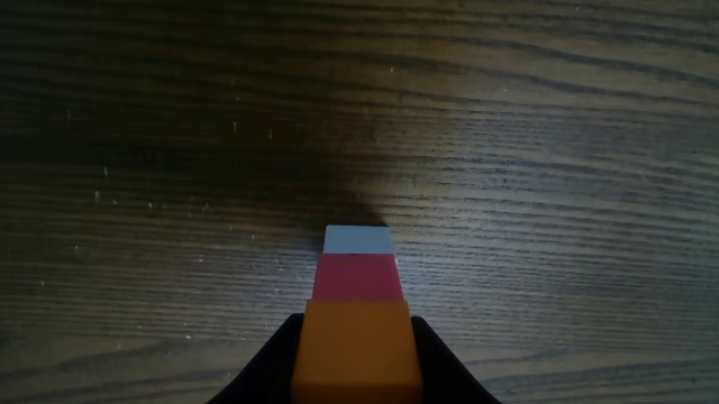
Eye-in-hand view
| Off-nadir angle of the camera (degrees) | 20 deg |
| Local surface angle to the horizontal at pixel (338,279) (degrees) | 89 deg |
